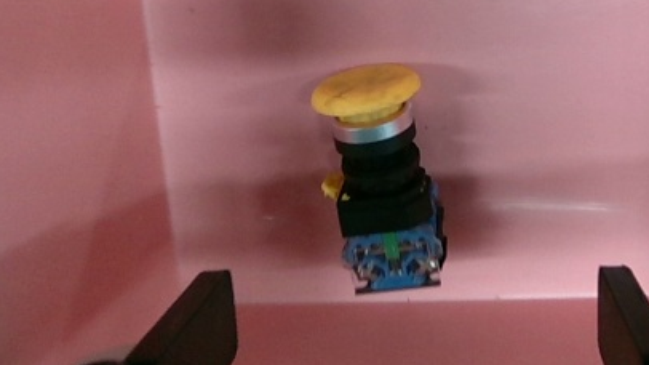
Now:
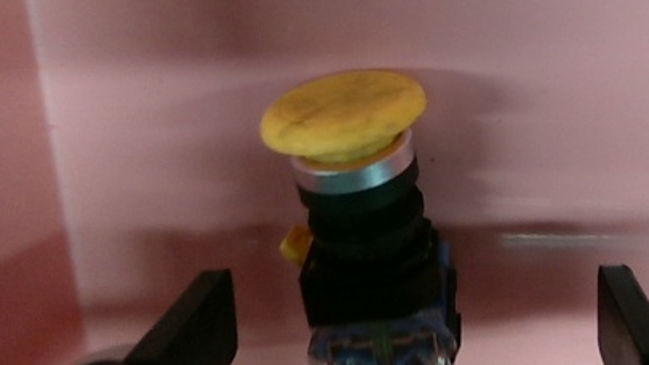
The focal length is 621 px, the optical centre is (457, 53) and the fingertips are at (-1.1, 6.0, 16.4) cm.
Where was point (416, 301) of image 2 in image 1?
[415, 218]
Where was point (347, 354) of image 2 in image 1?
[368, 258]
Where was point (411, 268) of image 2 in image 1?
[411, 196]
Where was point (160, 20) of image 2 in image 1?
[237, 32]
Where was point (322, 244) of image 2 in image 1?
[350, 180]
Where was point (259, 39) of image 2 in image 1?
[306, 44]
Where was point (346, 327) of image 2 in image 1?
[367, 237]
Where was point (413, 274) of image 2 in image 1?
[412, 200]
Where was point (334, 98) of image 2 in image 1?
[360, 81]
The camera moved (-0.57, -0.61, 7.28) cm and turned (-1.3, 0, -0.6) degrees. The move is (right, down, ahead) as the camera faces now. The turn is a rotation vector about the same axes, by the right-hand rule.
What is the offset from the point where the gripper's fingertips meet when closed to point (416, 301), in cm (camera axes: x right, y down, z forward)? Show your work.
In image 1: (415, 218)
Lens distortion: small
With the camera's turn undone = (415, 218) rotated by (1.3, 0, 0.6) degrees = (414, 203)
Shift in y = 203 - 301 = -98 px
Pixels from centre = 203 - 53 = 150 px
Depth = (focal length * move down - pixels from centre * move ahead) / shift = (621 * (-0.61) - 150 * 7.28) / (-98) = (-378.81 - 1092) / (-98) = -1470.81 / (-98) = 15.0 cm
Right of the camera = (x - centre x) * depth / focal length = (416 - 457) * 15.0 / 621 = -1.0 cm
Down from the camera = (y - centre y) * depth / focal length = (301 - 53) * 15.0 / 621 = 6.0 cm
From the fingertips = (right, down, depth) - fingertips = (-1.0, 6.0, 15.0) - (-1.1, 6.0, 16.4) = (0.1, 0.0, -1.4) cm
Between the fingers? yes
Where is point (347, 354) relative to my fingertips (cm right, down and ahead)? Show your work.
In image 1: (368, 258)
Lens distortion: small
With the camera's turn undone = (368, 258) rotated by (1.3, 0, 0.6) degrees = (367, 242)
Shift in y = 242 - 354 = -112 px
Pixels from centre = 242 - 53 = 189 px
Depth = (focal length * move down - pixels from centre * move ahead) / shift = (621 * (-0.61) - 189 * 7.28) / (-112) = (-378.81 - 1375.92) / (-112) = -1754.73 / (-112) = 15.7 cm
Right of the camera = (x - centre x) * depth / focal length = (347 - 457) * 15.7 / 621 = -2.8 cm
Down from the camera = (y - centre y) * depth / focal length = (354 - 53) * 15.7 / 621 = 7.6 cm
From the fingertips = (right, down, depth) - fingertips = (-2.8, 7.6, 15.7) - (-1.1, 6.0, 16.4) = (-1.7, 1.6, -0.7) cm
Between the fingers? maybe
